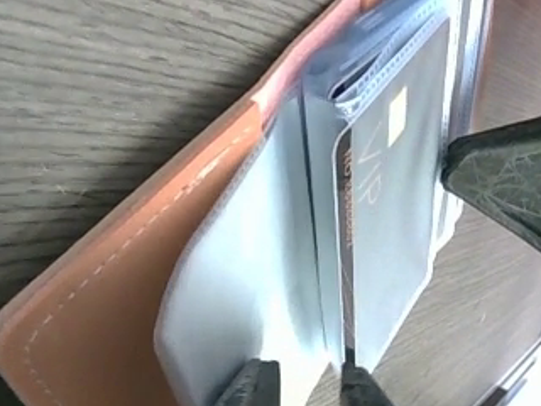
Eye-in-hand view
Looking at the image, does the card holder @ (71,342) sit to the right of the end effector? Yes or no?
No

